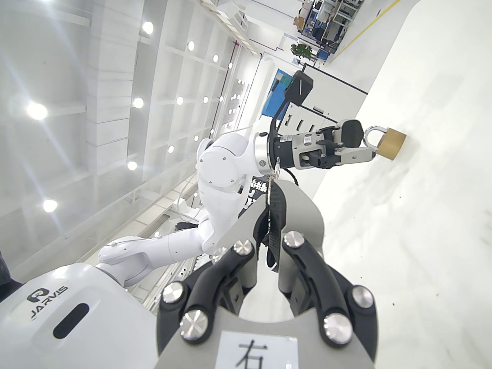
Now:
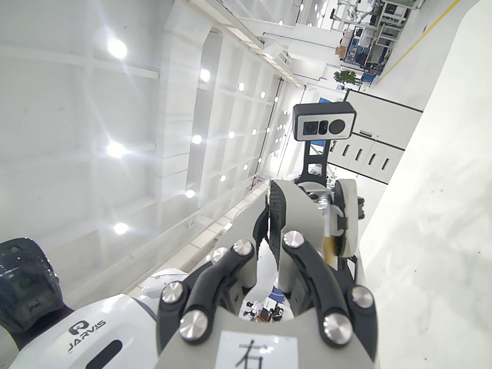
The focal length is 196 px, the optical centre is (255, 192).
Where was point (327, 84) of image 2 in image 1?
[284, 56]
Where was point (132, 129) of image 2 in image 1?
[57, 86]
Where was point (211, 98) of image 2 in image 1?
[155, 56]
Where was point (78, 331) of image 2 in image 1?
[38, 298]
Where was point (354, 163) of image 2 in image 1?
hidden
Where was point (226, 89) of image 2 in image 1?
[173, 47]
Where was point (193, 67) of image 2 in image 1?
[133, 16]
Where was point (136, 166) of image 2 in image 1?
[64, 131]
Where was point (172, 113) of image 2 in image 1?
[107, 69]
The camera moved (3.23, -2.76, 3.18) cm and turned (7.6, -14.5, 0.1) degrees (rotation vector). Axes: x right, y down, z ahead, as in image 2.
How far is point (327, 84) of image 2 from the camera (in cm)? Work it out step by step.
Same point in image 1: (284, 56)
Lens distortion: small
With the camera's turn undone = (284, 56) rotated by (-7.6, 14.5, -0.1) degrees = (333, 84)
Disparity in x = 333 - 327 = 6 px, too small to triangulate
Depth by eye ≈ 563.8 cm
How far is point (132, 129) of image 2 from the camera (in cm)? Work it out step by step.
Same point in image 1: (57, 86)
Lens distortion: too large to triangulate
Depth by eye ≈ 300.0 cm
